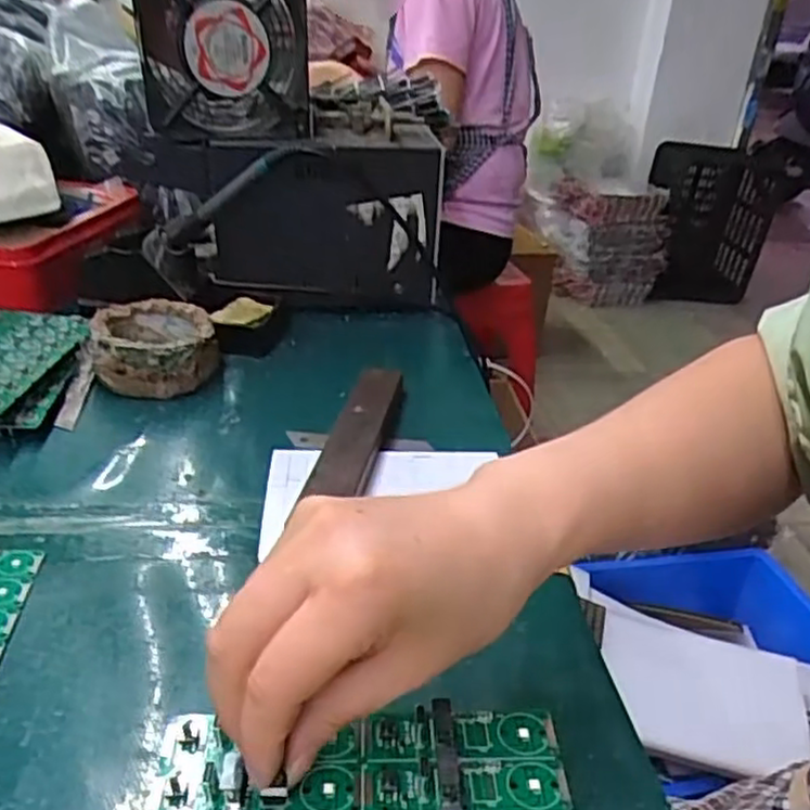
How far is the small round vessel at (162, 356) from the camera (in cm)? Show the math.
Endpoints: (89, 350), (220, 350)
Real span ≈ 9.5 cm
Span in the image = 220 − 89 = 131 px
Focal length ≈ 780 px
Distance = focal length × real span / span in the image = 780 × 9.5 / 131 = 56.6 cm
